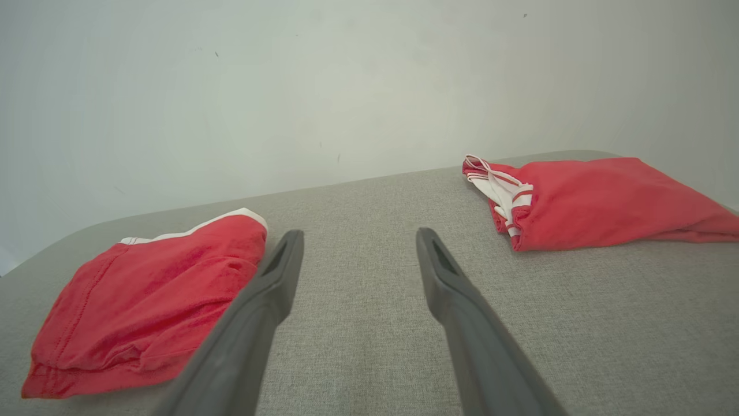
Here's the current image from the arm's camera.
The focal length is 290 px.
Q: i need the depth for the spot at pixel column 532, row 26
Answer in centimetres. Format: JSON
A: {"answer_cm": 49.5}
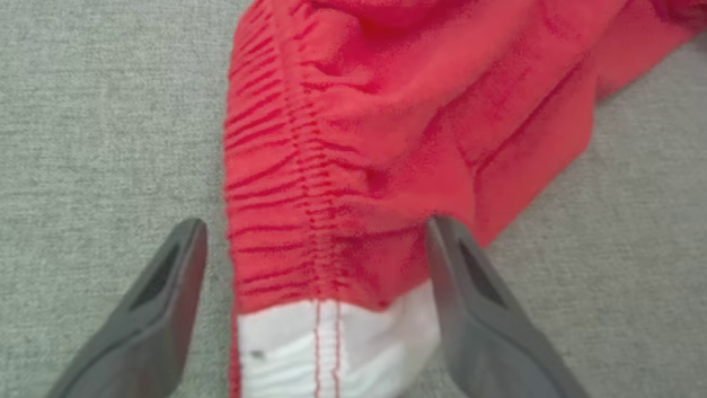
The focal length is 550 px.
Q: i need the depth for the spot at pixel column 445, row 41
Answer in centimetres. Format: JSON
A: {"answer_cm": 12.9}
